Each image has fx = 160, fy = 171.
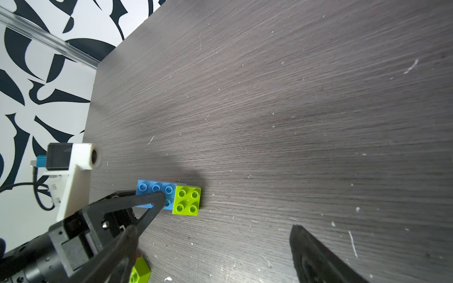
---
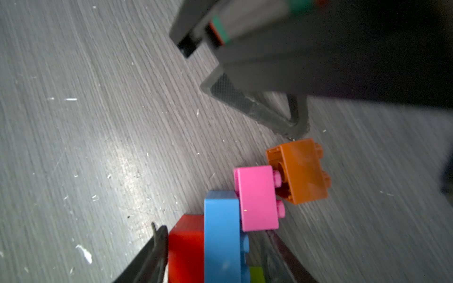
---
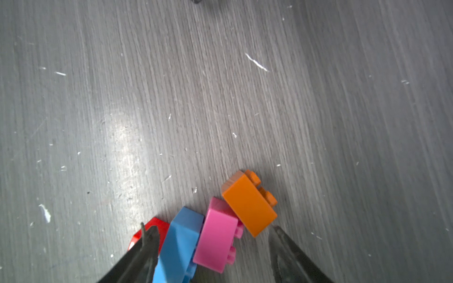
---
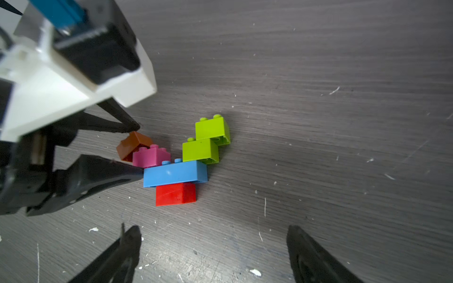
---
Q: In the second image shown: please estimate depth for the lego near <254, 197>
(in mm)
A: 84
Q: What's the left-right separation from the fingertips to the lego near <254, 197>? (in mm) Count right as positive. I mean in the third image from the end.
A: +17
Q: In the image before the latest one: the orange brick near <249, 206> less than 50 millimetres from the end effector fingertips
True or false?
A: True
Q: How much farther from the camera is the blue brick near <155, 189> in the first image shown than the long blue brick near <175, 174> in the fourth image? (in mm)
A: 39
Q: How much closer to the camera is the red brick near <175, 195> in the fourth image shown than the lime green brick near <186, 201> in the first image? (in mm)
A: 37
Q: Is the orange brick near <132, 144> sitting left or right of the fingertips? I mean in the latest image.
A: left
